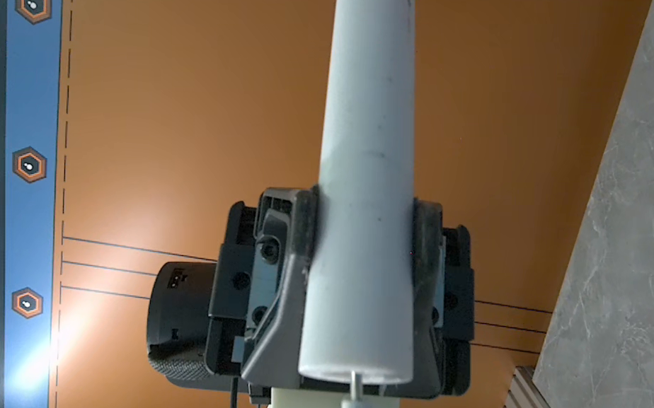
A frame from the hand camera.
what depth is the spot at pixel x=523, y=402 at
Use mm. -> 749 mm
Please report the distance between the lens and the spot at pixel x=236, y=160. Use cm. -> 69.1 cm
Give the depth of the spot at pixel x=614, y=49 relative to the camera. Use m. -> 0.660 m
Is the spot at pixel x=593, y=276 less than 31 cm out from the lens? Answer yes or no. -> No
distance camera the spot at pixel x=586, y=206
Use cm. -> 67.3 cm
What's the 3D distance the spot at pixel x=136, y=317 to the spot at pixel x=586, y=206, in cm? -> 69.4 cm
